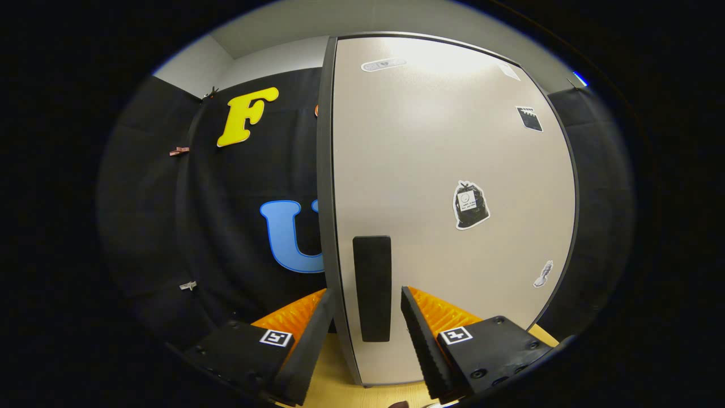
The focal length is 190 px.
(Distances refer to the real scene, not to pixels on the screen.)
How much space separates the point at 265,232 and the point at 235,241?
0.140 meters

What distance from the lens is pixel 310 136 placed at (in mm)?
594

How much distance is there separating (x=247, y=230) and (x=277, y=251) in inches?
5.78

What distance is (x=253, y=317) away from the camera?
1.865ft

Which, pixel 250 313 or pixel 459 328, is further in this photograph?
pixel 250 313

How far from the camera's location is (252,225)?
578mm

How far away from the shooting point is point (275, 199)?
588mm

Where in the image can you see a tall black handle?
(372, 272)

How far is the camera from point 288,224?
1.921 feet

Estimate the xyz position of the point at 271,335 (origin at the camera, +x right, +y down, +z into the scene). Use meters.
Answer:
(-0.045, 0.067, 0.059)

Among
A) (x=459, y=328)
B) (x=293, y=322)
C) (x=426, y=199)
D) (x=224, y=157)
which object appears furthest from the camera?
(x=224, y=157)

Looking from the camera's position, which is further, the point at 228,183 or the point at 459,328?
the point at 228,183

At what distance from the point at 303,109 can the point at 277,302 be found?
872 mm

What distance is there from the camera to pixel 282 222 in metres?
0.583

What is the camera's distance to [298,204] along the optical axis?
0.596 metres

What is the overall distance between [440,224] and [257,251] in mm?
642

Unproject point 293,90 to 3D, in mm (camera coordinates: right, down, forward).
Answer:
(-307, -578, 568)

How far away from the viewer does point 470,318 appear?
7.5cm
